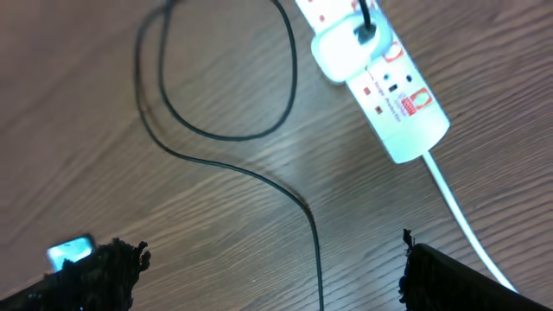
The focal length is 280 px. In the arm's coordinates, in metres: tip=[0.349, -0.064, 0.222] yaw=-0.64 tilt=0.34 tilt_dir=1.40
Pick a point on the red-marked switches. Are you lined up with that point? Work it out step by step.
Red-marked switches: pixel (413, 98)
Spot straight below the gripper: (307, 159)
Offset right in the picture ≈ 0.104 m
Offset up in the picture ≈ 0.066 m
Picture right, in the arm's axes = (cos(yaw), sin(yaw)) = (cos(-0.64), sin(-0.64)) = (0.802, -0.597)
Picture up, in the arm's axes = (-sin(yaw), cos(yaw)) = (0.597, 0.802)
Move = offset right * picture right + offset up * picture up = 0.104 * (0.802, -0.597) + 0.066 * (0.597, 0.802) = (0.123, -0.009) m
New position = tip + move = (0.349, -0.064) + (0.123, -0.009) = (0.472, -0.073) m
Length of the move = sqrt(0.123^2 + (-0.009)^2) = 0.123 m
Lined up (within 0.02 m)? 0.123 >= 0.02, so no
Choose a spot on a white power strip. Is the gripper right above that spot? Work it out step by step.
White power strip: pixel (390, 95)
Spot straight below the gripper: (307, 159)
Offset right in the picture ≈ 0.082 m
Offset up in the picture ≈ 0.070 m
Picture right, in the arm's axes = (cos(yaw), sin(yaw)) = (cos(-0.64), sin(-0.64)) = (0.802, -0.597)
Picture up, in the arm's axes = (-sin(yaw), cos(yaw)) = (0.597, 0.802)
Move = offset right * picture right + offset up * picture up = 0.082 * (0.802, -0.597) + 0.070 * (0.597, 0.802) = (0.108, 0.007) m
New position = tip + move = (0.349, -0.064) + (0.108, 0.007) = (0.457, -0.057) m
Length of the move = sqrt(0.108^2 + 0.007^2) = 0.108 m
Lined up (within 0.02 m)? 0.108 >= 0.02, so no
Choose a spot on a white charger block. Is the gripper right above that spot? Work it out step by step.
White charger block: pixel (340, 47)
Spot straight below the gripper: (307, 159)
Offset right in the picture ≈ 0.031 m
Offset up in the picture ≈ 0.109 m
Picture right, in the arm's axes = (cos(yaw), sin(yaw)) = (cos(-0.64), sin(-0.64)) = (0.802, -0.597)
Picture up, in the arm's axes = (-sin(yaw), cos(yaw)) = (0.597, 0.802)
Move = offset right * picture right + offset up * picture up = 0.031 * (0.802, -0.597) + 0.109 * (0.597, 0.802) = (0.090, 0.069) m
New position = tip + move = (0.349, -0.064) + (0.090, 0.069) = (0.439, 0.005) m
Length of the move = sqrt(0.090^2 + 0.069^2) = 0.113 m
Lined up (within 0.02 m)? 0.113 >= 0.02, so no
